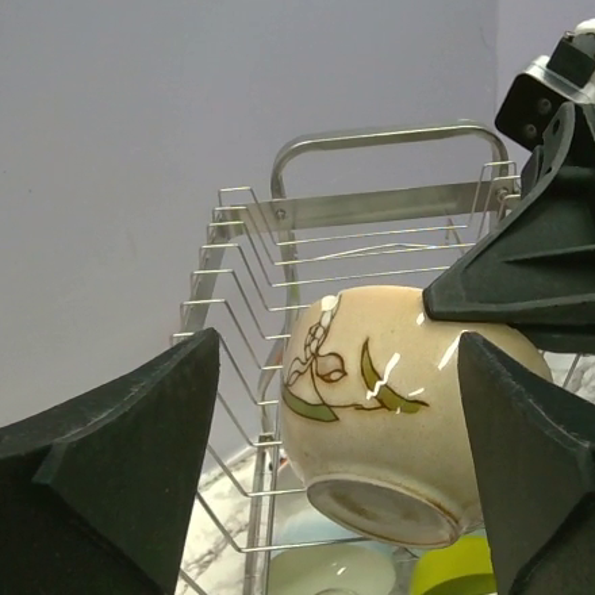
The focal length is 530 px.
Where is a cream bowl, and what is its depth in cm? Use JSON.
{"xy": [371, 419], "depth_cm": 18.1}
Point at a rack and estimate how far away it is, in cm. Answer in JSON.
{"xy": [377, 203], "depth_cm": 46.7}
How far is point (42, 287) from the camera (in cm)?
46.0
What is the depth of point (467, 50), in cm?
71.1
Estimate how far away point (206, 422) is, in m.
0.135
